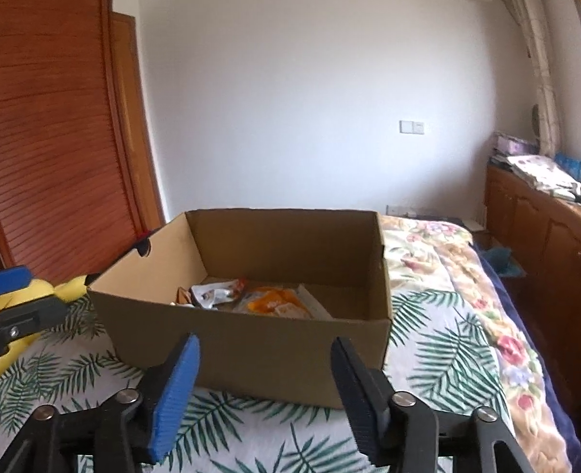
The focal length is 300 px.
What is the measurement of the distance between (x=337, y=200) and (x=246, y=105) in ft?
3.095

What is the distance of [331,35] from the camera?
65.34 inches

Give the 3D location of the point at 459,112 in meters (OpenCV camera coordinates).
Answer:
(1.175, -0.869, 1.692)

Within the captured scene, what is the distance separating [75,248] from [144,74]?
1751 millimetres

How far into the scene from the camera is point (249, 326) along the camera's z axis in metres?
0.227

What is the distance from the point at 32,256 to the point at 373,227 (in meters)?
1.008

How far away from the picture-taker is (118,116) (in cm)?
110.2

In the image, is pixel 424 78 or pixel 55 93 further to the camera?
pixel 424 78

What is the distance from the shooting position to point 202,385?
28.7 centimetres

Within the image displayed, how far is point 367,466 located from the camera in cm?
19.5

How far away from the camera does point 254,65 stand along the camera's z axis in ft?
6.004

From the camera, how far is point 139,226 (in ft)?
4.307

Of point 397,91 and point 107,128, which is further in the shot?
point 397,91

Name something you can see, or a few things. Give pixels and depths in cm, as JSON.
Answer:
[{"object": "wooden wardrobe", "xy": [46, 136], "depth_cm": 73.8}]

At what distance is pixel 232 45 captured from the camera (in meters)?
1.781

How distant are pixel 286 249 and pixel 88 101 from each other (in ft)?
3.601

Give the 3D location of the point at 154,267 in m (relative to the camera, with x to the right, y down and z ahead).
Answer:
(-0.187, 0.041, 0.377)

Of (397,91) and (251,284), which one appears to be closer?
(251,284)
